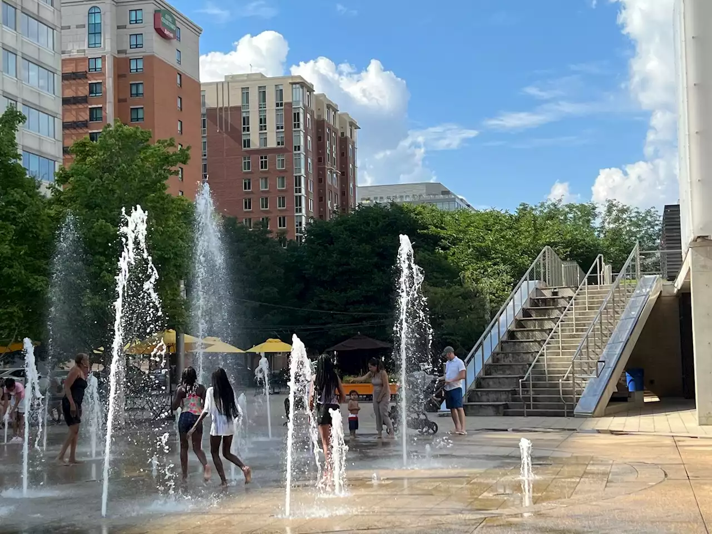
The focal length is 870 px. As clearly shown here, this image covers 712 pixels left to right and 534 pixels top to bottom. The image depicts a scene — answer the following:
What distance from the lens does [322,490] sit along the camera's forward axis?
31.4 ft

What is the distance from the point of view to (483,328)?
1355 inches

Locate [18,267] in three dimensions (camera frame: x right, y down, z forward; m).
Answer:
(-8.59, 0.02, 22.09)

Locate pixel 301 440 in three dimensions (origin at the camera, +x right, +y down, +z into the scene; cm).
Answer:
(-110, 347, 1738)

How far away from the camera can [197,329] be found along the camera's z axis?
33594mm

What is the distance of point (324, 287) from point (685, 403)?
29.7m

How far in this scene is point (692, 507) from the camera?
26.6 feet

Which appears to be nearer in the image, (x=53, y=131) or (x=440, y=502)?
(x=440, y=502)

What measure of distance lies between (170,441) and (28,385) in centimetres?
344

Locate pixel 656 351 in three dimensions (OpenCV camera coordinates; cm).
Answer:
(978, 276, 2833)

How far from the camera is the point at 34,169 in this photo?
4438 cm

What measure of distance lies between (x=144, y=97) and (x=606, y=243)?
38.0 m

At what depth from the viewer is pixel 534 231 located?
168 ft

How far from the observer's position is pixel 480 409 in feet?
66.5

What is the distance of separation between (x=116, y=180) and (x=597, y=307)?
46.3 feet

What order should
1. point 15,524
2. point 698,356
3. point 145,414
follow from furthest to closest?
point 145,414 → point 698,356 → point 15,524

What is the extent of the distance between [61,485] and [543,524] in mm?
6143

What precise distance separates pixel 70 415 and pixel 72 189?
14.4m

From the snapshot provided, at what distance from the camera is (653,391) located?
28203 mm

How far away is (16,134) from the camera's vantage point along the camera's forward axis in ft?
141

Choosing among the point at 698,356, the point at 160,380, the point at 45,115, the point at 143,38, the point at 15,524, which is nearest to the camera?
the point at 15,524

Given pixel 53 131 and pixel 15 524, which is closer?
pixel 15 524
